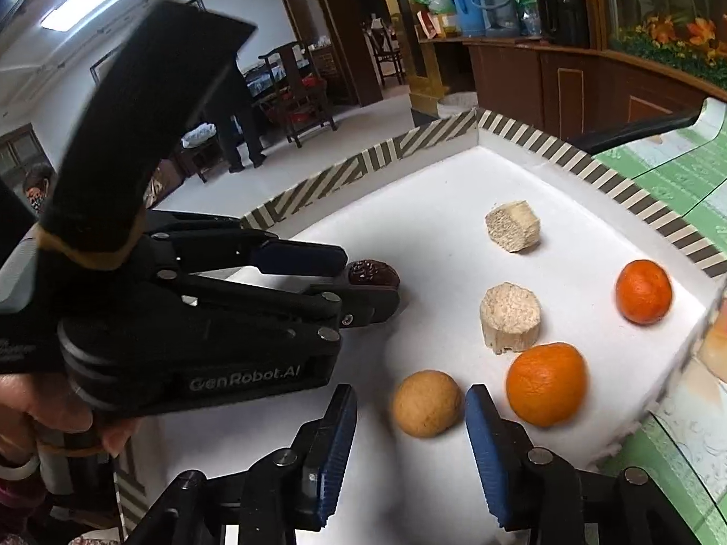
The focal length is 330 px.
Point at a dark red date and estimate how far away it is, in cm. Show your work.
Pixel: (374, 274)
Edges: (348, 270), (398, 275)
Size in the image = sqrt((398 - 348)**2 + (275 - 270)**2) = 50 px
Physical size ~ 2.8 cm
Depth = focal length * physical size / size in the image = 330 * 2.8 / 50 = 18.5 cm
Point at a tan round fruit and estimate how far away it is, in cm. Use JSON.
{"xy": [426, 404], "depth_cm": 11.9}
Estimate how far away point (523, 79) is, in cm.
102.2
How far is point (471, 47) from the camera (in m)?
1.10
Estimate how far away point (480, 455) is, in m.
0.10
